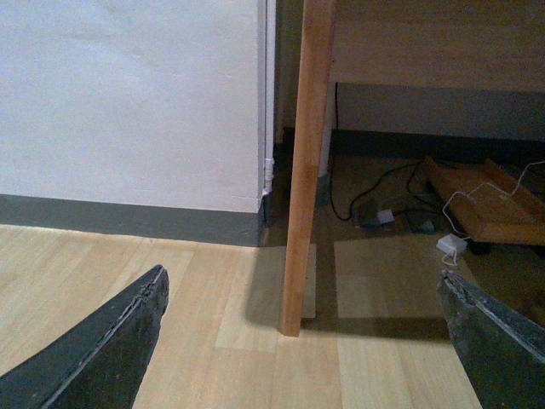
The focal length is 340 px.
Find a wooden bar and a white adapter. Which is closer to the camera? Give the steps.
Wooden bar: at (307, 98), depth ≈ 42.4 cm
White adapter: at (451, 244), depth ≈ 93.2 cm
Depths: 42.4 < 93.2
Closer to the camera: wooden bar
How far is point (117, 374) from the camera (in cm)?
7.5
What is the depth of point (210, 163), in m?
0.797
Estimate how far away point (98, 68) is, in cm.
68.9
